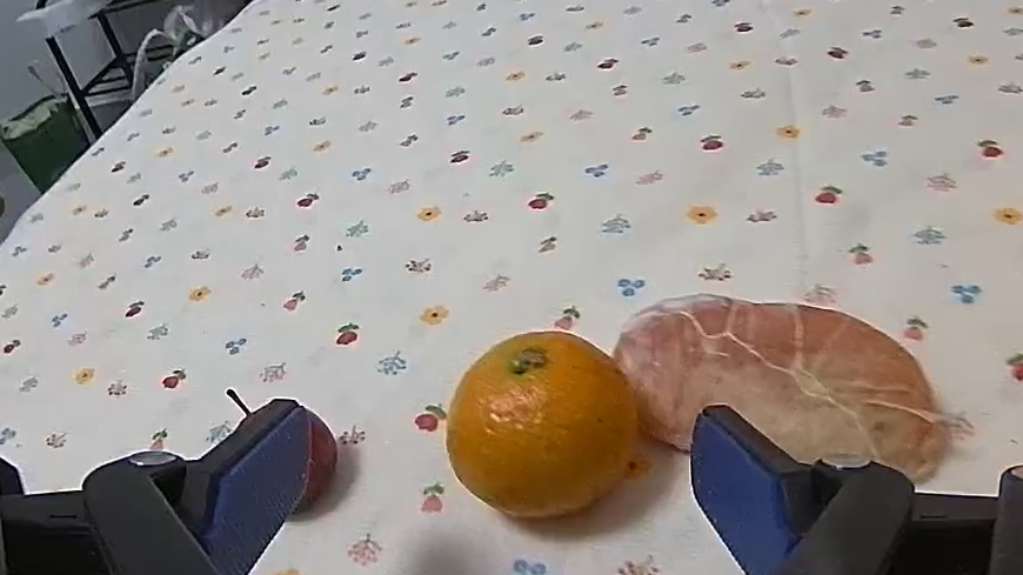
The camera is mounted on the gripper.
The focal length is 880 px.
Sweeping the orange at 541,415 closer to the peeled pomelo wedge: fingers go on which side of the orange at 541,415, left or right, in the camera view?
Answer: left
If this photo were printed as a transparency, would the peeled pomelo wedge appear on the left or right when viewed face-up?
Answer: right
